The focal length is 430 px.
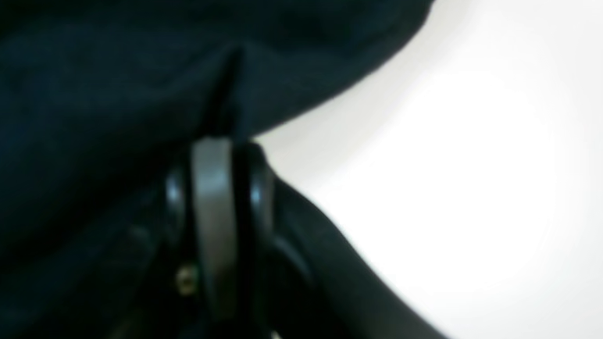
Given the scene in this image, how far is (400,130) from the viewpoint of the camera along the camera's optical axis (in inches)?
5.15

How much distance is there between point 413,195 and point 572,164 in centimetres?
4.8

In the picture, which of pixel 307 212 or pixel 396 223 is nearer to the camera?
pixel 307 212

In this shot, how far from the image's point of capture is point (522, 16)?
136 mm

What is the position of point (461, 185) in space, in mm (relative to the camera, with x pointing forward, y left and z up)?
(134, -46, -5)

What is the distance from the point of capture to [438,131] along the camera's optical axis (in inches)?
5.23

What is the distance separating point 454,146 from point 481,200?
1.8 cm

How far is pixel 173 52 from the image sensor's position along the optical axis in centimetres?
12.6

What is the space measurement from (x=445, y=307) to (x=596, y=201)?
0.180 feet

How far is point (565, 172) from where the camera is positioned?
0.140 m

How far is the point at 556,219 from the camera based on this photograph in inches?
5.49

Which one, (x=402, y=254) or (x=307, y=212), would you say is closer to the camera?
(x=307, y=212)

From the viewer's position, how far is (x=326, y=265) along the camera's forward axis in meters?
0.073

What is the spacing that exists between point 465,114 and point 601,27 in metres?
0.046

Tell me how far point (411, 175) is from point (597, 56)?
6.4 centimetres

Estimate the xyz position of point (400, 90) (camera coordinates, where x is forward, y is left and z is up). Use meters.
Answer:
(0.131, -0.027, 0.022)

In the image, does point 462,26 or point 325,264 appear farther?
point 462,26

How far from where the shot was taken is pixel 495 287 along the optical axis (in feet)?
0.448

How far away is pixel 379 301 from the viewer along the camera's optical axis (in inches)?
2.63

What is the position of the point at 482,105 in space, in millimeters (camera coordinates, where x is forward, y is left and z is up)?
(135, -51, 18)
